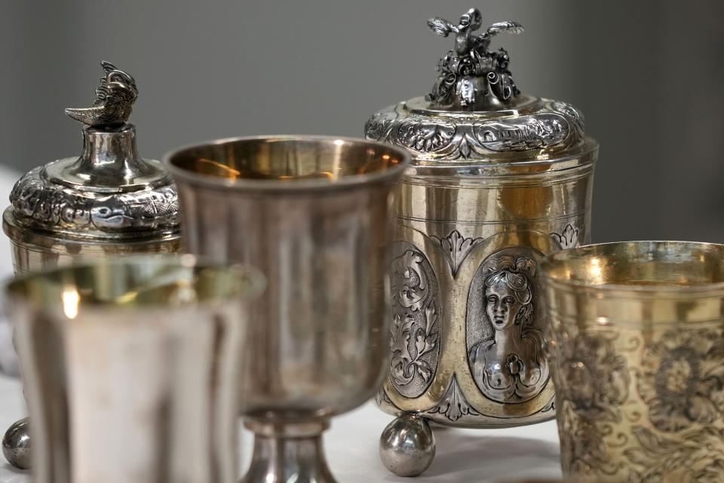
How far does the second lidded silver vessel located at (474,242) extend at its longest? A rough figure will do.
8 inches

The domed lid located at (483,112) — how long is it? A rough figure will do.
4 inches

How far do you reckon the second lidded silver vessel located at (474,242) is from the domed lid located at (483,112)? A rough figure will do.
2 inches

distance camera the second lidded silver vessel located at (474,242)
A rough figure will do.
26 inches

